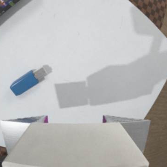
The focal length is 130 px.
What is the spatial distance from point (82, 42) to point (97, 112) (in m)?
0.122

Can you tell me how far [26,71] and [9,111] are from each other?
0.068 meters

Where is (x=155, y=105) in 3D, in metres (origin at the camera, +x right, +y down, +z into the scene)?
(0.893, 0.275, 1.477)

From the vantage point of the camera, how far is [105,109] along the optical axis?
231mm

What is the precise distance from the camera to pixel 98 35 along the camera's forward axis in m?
0.175

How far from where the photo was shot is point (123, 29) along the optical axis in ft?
0.603

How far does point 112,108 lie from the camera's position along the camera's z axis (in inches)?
9.29

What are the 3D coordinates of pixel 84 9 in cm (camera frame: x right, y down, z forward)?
(0.2, -9.6, 15.5)

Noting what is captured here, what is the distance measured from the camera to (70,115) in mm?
211

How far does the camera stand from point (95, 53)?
0.185 m

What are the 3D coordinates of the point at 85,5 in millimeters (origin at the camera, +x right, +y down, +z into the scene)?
(3, -101, 154)

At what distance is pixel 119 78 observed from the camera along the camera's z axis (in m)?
0.215

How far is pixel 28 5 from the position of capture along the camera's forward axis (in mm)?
132

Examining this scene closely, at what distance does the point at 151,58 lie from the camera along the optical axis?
0.224m

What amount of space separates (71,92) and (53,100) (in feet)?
0.094
